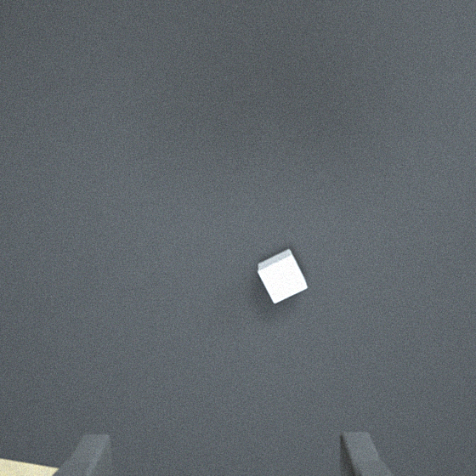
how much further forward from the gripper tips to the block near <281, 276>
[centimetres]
That'd be 29.8 cm.

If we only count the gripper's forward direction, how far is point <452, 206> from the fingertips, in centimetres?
32.4 cm.

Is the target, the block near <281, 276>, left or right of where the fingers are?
right

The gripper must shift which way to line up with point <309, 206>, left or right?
Confirmed: right.

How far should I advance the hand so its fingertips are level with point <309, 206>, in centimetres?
Around 33.0 cm to go.

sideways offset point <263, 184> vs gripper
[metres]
0.023 m right, more or less.

